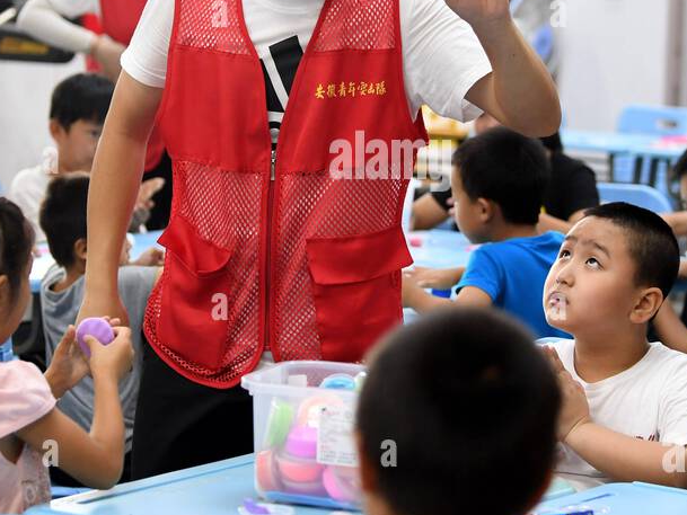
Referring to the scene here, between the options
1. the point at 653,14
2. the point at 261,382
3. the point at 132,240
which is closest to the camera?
the point at 261,382

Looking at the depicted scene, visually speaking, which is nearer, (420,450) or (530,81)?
(420,450)

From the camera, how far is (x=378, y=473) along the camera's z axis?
4.43 feet

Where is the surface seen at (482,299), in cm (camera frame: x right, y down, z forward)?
(29, 9, 355)

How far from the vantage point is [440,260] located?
4.53 meters

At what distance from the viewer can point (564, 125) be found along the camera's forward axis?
7.89m

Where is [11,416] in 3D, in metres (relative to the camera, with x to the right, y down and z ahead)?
(-0.43, 0.20, 2.19)

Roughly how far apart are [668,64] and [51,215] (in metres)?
4.76

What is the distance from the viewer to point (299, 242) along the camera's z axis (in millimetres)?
2411

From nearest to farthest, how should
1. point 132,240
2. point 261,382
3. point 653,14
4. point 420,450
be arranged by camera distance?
1. point 420,450
2. point 261,382
3. point 132,240
4. point 653,14

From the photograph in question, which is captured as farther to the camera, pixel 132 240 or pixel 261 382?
pixel 132 240

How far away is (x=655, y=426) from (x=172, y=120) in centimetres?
86

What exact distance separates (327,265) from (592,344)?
0.51 m

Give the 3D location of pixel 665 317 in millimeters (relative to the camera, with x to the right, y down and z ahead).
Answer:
(684, 127, 3569)

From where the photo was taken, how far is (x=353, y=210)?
7.91 ft

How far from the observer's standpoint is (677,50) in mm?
7905

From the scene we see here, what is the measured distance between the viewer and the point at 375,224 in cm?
243

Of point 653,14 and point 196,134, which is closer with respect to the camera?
point 196,134

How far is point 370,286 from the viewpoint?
244 centimetres

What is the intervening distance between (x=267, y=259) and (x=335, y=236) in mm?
105

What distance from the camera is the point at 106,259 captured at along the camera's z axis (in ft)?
8.11

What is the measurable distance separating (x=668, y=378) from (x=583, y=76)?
5.53 m

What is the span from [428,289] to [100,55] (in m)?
1.96
